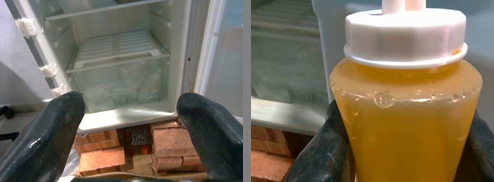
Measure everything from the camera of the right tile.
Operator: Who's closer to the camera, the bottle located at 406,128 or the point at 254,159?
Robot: That would be the bottle located at 406,128.
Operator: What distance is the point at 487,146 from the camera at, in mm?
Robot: It's about 59 mm away.
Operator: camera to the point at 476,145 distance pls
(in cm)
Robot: About 6.0 cm.
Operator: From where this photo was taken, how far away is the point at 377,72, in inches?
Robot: About 2.4 in.
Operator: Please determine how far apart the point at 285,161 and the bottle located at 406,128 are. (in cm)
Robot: Around 73.9 cm.
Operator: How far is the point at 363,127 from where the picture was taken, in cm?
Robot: The depth is 6.1 cm.
